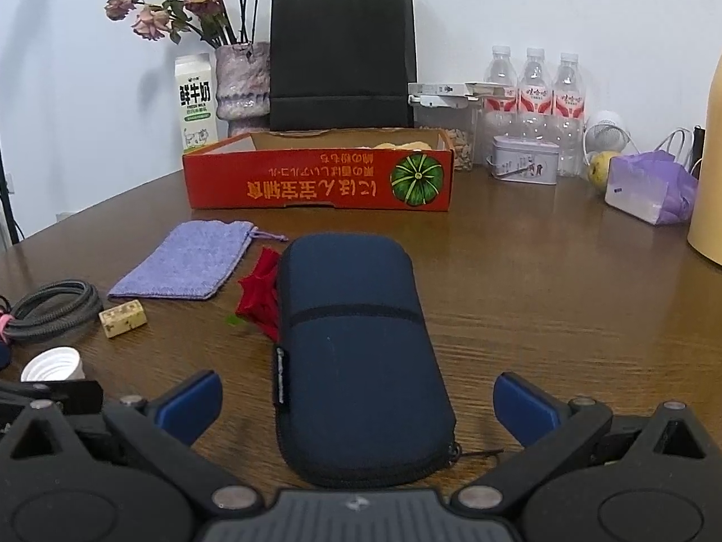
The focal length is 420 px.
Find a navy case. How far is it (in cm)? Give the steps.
Position in the image: (359, 349)
Opposite edges: (273, 365), (434, 354)
Size in pixels = sqrt((434 - 273)^2 + (365 - 354)^2) = 161 px
Actual size: about 6.9 cm
Depth = focal length * actual size / size in pixels = 420 * 6.9 / 161 = 18.0 cm
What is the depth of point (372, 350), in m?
0.172
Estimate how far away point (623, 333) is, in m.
0.235
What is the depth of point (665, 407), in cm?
7.4
